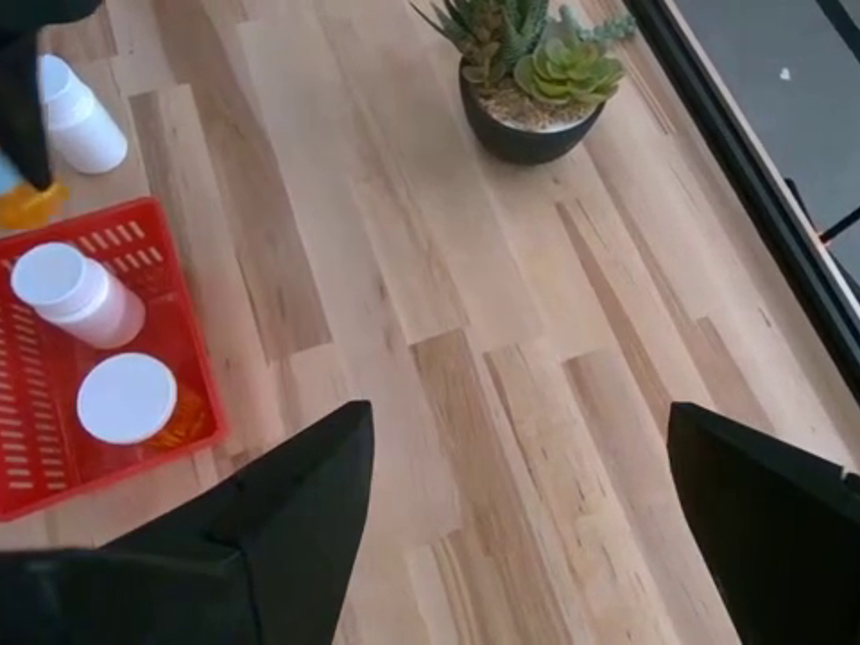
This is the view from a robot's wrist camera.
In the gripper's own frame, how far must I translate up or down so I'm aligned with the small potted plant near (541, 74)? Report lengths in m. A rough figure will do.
0.07 up
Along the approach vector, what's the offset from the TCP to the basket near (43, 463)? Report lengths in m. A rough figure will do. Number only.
0.17
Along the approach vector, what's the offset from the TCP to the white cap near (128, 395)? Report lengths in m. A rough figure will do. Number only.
0.16
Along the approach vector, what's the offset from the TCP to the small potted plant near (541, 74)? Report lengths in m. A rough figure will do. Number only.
0.31
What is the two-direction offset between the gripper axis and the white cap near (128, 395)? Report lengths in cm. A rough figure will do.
18 left; 8 down
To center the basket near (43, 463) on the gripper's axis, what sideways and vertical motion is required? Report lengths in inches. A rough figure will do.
10 left; 5 down
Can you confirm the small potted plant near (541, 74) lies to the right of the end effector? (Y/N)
Y.
